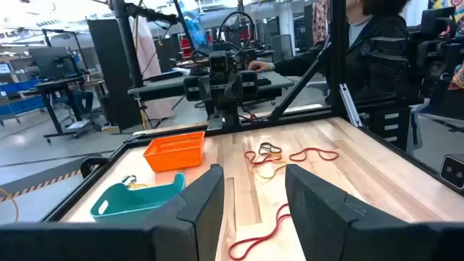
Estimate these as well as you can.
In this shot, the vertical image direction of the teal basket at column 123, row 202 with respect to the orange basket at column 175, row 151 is down.
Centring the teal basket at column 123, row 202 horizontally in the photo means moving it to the right.
